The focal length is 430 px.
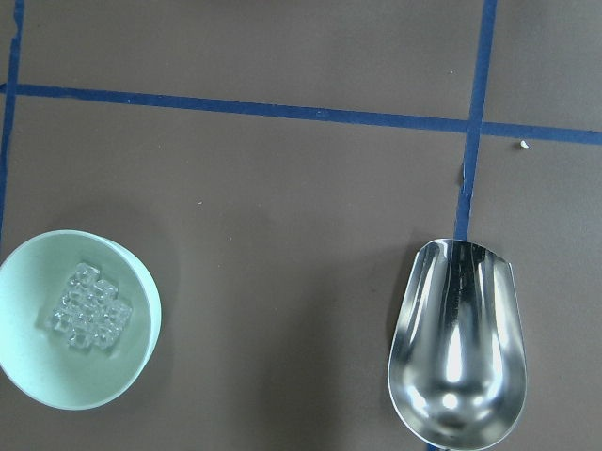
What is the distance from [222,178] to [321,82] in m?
0.114

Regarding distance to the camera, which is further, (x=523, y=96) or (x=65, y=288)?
(x=65, y=288)

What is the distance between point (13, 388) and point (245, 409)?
216 mm

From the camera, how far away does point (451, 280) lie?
33.5cm

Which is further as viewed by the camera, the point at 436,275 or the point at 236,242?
the point at 236,242

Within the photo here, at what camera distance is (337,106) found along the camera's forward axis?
353mm

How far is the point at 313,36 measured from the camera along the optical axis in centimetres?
35.4

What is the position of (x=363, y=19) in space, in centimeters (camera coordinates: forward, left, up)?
(34.9, -4.9, 16.5)

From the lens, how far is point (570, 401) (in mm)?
336

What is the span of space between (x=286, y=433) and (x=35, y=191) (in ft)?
0.999

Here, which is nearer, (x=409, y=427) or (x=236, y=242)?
(x=409, y=427)

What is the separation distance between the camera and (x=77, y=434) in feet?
1.266

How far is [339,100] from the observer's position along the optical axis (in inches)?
13.88

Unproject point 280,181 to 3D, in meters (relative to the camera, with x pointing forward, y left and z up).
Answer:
(0.360, 0.018, 0.035)

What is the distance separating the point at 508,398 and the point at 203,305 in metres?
0.249

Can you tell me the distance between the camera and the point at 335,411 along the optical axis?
35.8 cm

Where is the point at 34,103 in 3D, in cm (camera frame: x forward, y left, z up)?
(38.5, 23.8, 10.7)

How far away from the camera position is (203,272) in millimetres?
370

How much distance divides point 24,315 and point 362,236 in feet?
0.937

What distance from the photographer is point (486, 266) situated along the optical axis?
334 millimetres

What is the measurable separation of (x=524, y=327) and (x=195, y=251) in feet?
0.896
